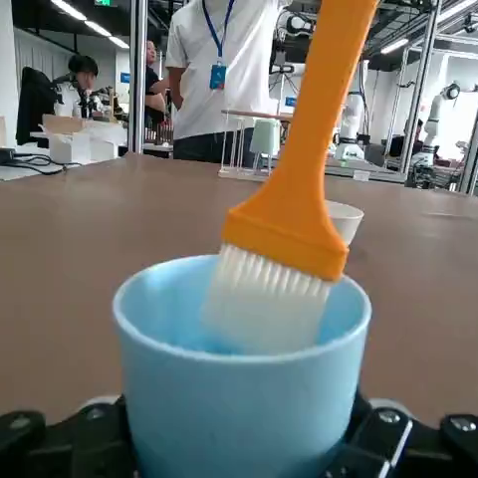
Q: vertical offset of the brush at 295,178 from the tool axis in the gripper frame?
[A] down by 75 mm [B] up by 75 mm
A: [B] up by 75 mm
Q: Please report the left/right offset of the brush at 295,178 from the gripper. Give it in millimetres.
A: right by 16 mm
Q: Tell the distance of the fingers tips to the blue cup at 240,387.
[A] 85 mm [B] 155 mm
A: [A] 85 mm
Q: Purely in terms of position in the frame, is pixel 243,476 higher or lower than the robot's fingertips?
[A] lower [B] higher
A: [A] lower
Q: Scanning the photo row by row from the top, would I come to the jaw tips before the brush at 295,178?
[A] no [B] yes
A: [A] no
